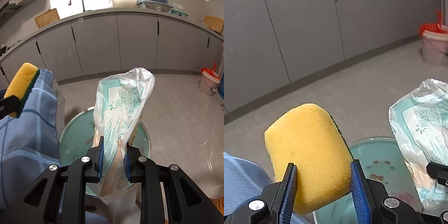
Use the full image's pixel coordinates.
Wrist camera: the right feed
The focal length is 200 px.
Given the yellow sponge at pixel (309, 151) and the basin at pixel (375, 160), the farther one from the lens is the basin.
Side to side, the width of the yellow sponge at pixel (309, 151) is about 53 mm.
